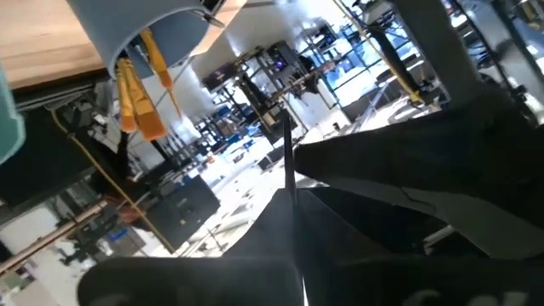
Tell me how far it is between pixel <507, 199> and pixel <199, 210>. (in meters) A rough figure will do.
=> Roughly 2.64 m in a straight line.
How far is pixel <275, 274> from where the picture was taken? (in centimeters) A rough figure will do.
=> About 3 cm from the camera.
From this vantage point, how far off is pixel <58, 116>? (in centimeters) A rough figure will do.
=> The camera is 207 cm from pixel <58, 116>.
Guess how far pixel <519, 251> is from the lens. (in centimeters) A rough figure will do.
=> The depth is 9 cm.
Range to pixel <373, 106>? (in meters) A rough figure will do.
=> Around 5.14 m.
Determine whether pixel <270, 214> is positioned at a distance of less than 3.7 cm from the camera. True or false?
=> False.
